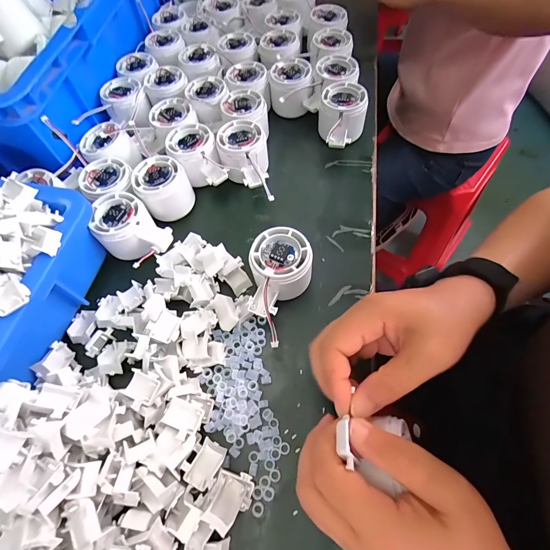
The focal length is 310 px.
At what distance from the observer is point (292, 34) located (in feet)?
1.529

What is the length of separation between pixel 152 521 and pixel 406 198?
73.3 cm

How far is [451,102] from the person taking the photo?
2.085ft

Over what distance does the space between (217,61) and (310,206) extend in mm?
271

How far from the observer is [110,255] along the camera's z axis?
0.351 metres

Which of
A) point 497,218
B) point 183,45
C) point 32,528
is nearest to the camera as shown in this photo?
point 32,528

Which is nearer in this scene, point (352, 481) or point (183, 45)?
point (352, 481)

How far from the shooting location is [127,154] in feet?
1.244

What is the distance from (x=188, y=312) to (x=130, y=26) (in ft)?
1.539

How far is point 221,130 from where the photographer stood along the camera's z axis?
37.7 cm

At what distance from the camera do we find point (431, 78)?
0.604m

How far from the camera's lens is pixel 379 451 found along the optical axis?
177 mm

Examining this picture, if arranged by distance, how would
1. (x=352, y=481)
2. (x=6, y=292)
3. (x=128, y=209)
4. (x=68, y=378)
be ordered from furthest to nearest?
(x=128, y=209) > (x=68, y=378) > (x=6, y=292) > (x=352, y=481)

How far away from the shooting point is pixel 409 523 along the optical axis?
161 mm

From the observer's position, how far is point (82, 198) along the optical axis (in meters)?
0.296

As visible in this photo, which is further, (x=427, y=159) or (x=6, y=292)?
(x=427, y=159)

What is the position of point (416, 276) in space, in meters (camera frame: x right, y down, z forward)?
(0.132, 0.002, 0.290)

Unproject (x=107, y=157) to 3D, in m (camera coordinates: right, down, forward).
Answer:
(-0.193, -0.135, 0.366)

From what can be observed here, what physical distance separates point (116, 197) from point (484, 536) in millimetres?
398

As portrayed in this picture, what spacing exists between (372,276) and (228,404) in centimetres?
18.8

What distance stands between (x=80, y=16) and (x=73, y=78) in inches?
2.62

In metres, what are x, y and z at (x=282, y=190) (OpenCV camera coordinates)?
(0.010, -0.103, 0.388)

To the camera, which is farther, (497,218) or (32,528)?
(497,218)
